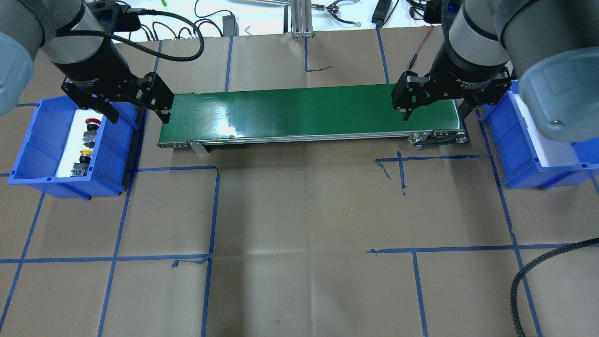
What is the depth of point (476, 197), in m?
0.827
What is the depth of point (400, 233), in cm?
79.7
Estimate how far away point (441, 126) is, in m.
0.829
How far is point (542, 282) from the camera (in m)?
0.735
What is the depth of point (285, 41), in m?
1.072
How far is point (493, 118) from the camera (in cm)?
87.9
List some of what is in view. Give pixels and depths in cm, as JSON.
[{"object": "black power adapter", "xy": [230, 28], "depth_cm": 120.0}, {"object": "aluminium frame post", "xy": [301, 10], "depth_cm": 97.4}, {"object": "red mushroom push button", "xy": [92, 124], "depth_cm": 89.9}]
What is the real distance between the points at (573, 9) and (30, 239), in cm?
111.2
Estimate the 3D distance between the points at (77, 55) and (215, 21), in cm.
89.5
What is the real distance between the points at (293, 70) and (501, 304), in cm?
82.1
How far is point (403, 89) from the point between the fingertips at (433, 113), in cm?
11.1
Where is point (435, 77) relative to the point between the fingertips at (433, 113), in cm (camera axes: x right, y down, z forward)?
-4.2, -2.8, -11.2
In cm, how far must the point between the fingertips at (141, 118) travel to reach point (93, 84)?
14.0
